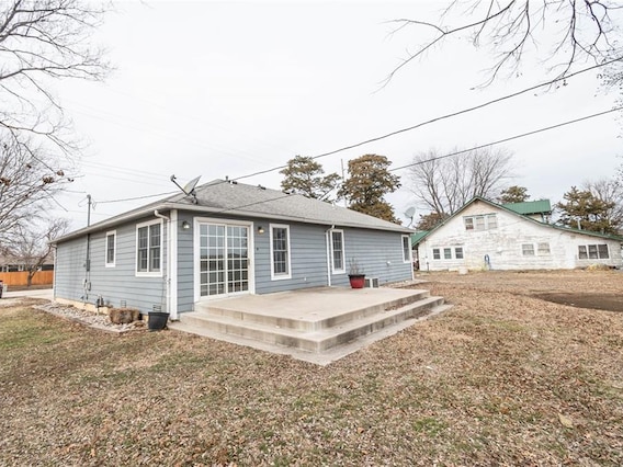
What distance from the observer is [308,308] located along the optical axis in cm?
629

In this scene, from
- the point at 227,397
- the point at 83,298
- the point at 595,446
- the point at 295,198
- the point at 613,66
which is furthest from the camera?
the point at 295,198

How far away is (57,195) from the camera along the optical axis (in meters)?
3.11

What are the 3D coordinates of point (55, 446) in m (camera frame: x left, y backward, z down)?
(2.10, -2.34, 1.74)

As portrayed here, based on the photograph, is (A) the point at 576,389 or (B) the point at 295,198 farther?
(B) the point at 295,198

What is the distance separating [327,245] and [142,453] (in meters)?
8.95

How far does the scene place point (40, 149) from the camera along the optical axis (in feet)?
17.5

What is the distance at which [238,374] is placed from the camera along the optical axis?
3.76 metres

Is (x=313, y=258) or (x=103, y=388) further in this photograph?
(x=313, y=258)

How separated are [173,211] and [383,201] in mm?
22685

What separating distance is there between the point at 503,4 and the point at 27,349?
8.55m

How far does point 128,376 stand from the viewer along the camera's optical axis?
380 centimetres

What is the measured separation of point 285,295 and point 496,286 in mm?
10073

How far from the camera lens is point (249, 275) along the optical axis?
818 centimetres

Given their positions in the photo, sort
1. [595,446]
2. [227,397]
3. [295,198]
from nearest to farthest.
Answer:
1. [595,446]
2. [227,397]
3. [295,198]

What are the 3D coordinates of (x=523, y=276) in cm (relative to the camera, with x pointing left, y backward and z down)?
(-1259, -1852, 259)

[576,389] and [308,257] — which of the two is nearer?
[576,389]

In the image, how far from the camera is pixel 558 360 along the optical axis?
425 cm

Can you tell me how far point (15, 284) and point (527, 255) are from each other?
41.9m

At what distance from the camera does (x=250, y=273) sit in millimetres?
8181

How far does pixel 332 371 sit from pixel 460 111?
4.89 meters

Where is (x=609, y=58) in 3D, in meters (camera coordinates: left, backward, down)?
(-3.25, -3.45, -1.92)

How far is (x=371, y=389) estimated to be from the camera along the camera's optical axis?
3330 mm
